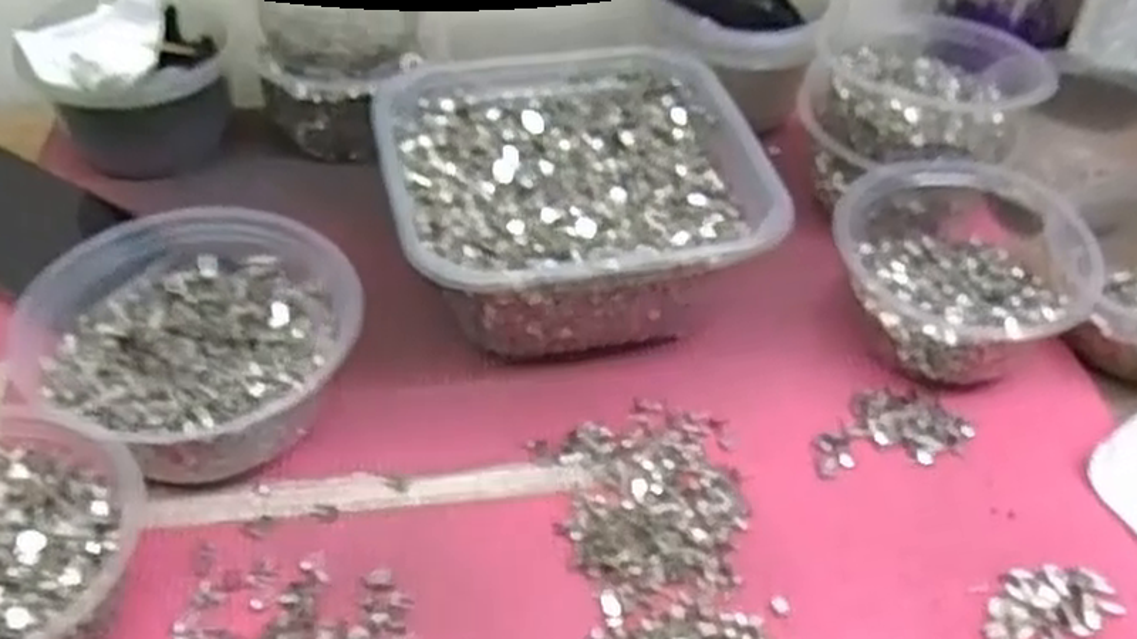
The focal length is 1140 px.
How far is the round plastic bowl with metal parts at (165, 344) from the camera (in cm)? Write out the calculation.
Opposite edges: (8, 335), (358, 335)
True size: about 15.2 cm
Apparent size = 358 - 8 = 350 px
Distance = focal length * true size / apparent size = 1140 * 15.2 / 350 = 49.5 cm
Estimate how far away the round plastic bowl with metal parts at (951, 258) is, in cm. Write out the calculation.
Opposite edges: (840, 258), (1104, 259)
True size: about 12.7 cm
Apparent size = sqrt((1104 - 840)^2 + (259 - 258)^2) = 264 px
Distance = focal length * true size / apparent size = 1140 * 12.7 / 264 = 54.8 cm
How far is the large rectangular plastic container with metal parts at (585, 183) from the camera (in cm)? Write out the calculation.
Opposite edges: (388, 202), (793, 202)
True size: about 20.2 cm
Apparent size = 793 - 388 = 405 px
Distance = focal length * true size / apparent size = 1140 * 20.2 / 405 = 56.9 cm
